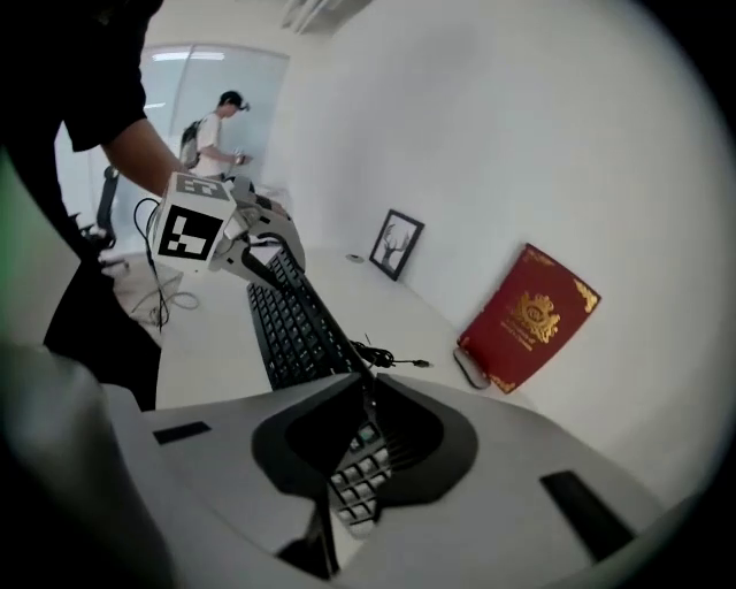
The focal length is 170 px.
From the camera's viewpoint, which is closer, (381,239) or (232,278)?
(232,278)

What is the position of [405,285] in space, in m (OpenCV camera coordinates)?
(0.124, -0.017, 0.579)

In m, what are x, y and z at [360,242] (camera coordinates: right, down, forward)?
(-0.036, -0.219, 0.762)

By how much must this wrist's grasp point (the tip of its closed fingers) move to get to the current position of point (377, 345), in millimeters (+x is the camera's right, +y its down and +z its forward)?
(25, 53, 221)

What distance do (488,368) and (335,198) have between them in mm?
1009

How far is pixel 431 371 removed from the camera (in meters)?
0.308

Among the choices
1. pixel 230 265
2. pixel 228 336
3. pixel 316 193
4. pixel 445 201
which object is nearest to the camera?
pixel 230 265

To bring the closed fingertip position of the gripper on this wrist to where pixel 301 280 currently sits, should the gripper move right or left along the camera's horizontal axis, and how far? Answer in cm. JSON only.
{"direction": "left", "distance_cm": 9.2}

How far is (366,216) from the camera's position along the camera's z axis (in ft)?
2.335

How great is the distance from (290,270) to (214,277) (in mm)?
248

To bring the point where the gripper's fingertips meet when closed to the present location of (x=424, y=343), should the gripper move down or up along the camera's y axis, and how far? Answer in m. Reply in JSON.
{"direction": "down", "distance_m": 0.063}

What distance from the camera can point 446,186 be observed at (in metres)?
0.416

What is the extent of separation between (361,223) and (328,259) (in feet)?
0.887

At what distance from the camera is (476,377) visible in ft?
0.979

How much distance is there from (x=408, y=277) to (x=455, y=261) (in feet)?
0.561

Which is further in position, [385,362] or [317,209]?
[317,209]

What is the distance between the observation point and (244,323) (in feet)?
0.903

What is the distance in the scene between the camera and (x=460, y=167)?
371mm

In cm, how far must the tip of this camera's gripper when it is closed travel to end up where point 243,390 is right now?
19.9

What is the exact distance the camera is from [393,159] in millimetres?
544

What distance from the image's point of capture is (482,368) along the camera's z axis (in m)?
0.338

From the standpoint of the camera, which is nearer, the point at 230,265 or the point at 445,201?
the point at 230,265

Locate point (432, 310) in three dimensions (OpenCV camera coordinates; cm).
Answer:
(19.1, 5.6, 49.6)

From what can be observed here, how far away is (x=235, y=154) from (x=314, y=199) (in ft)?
5.135

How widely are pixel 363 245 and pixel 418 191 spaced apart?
32.9cm

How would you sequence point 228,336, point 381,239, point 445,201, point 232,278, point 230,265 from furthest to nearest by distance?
1. point 381,239
2. point 445,201
3. point 232,278
4. point 228,336
5. point 230,265

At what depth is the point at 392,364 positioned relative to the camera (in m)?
0.299
